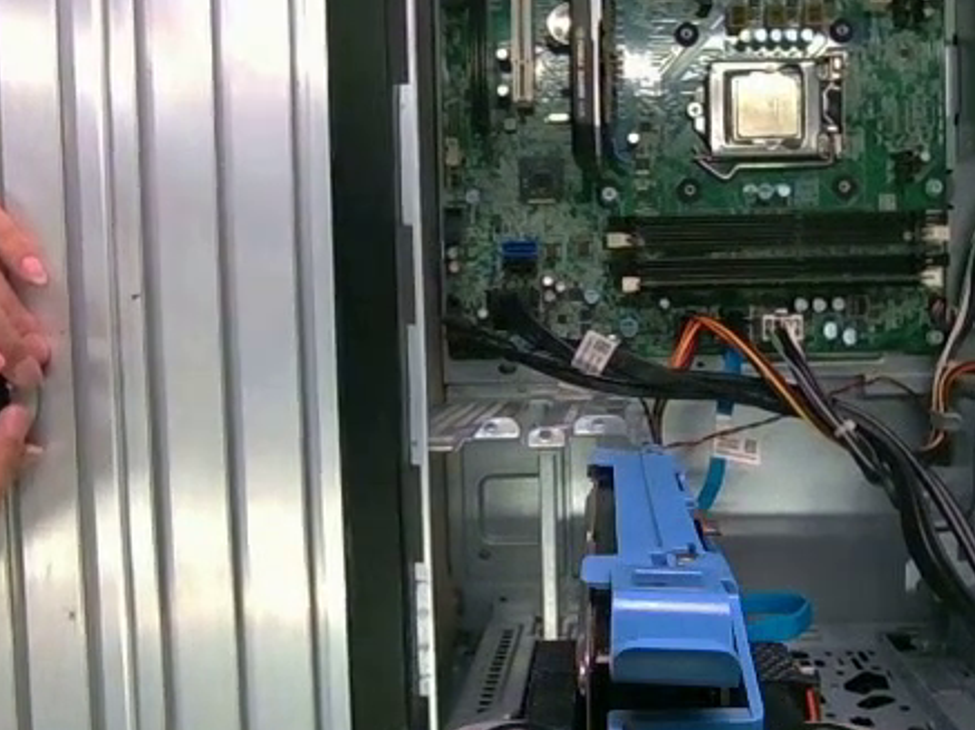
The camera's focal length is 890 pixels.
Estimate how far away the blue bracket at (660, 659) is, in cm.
12.6
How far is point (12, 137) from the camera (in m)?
0.454
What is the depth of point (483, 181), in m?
0.432
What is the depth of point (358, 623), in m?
0.281
